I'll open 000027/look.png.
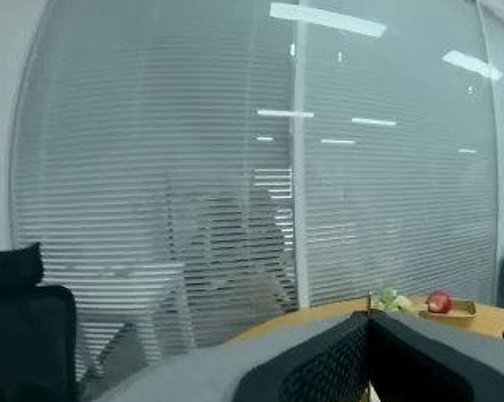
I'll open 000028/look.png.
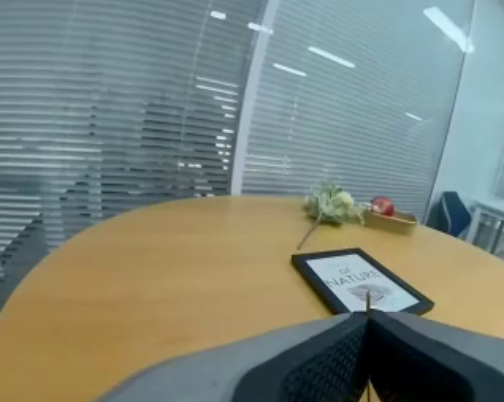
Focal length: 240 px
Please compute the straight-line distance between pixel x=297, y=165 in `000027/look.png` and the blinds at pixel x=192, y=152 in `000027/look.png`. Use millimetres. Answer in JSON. {"answer_mm": 340}
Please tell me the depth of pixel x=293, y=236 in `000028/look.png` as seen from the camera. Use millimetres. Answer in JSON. {"answer_mm": 520}
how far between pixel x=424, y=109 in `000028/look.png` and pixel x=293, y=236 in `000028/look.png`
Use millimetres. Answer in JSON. {"answer_mm": 930}
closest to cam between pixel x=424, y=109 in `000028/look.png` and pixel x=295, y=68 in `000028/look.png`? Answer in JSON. {"answer": "pixel x=295, y=68 in `000028/look.png`"}
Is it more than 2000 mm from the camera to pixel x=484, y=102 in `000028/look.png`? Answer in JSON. {"answer": false}
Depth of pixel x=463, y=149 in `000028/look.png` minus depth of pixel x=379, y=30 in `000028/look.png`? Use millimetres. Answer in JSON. {"answer_mm": 324}
